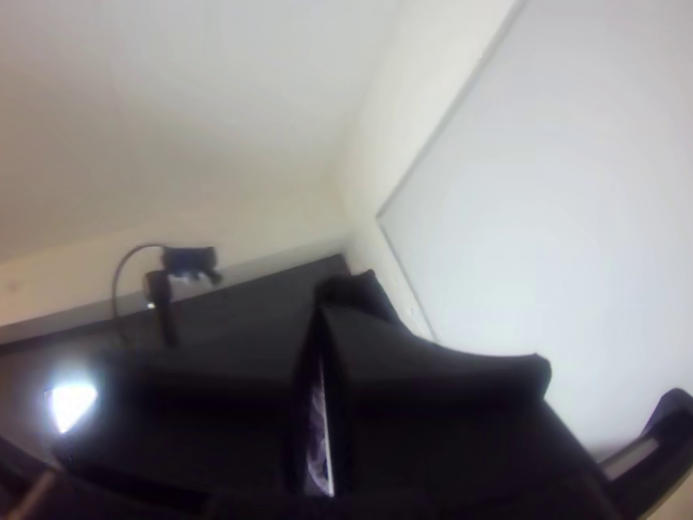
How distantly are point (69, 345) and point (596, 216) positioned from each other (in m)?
2.449

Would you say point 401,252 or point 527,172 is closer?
point 527,172

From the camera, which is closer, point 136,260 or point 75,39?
point 75,39

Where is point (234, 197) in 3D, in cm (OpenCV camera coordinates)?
(-58.4, -31.8, 163.5)

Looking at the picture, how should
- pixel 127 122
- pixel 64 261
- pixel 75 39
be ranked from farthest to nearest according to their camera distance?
pixel 64 261 > pixel 127 122 > pixel 75 39

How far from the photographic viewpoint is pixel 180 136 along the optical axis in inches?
43.34

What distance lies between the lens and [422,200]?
1.302 metres

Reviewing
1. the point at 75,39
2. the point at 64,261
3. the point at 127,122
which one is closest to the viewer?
the point at 75,39

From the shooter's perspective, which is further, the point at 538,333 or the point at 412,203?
the point at 412,203

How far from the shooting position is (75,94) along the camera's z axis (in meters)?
0.688

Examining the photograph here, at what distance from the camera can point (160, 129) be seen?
1022 millimetres

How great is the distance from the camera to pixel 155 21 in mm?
623

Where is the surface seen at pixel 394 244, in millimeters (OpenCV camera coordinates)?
(229, -74, 1582)

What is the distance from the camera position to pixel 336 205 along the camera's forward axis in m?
1.864

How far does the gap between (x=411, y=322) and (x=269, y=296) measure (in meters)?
0.829

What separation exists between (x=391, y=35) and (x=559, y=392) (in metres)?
1.436

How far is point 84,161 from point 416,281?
5.036 feet

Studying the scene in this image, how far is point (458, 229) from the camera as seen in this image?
1.171 metres

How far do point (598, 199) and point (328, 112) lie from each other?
1113 mm

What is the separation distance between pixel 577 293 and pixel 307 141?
50.32 inches

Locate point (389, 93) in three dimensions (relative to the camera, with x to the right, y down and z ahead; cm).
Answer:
(18.2, -66.0, 120.3)

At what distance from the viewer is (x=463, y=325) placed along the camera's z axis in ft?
4.314

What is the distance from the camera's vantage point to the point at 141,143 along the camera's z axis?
1032mm
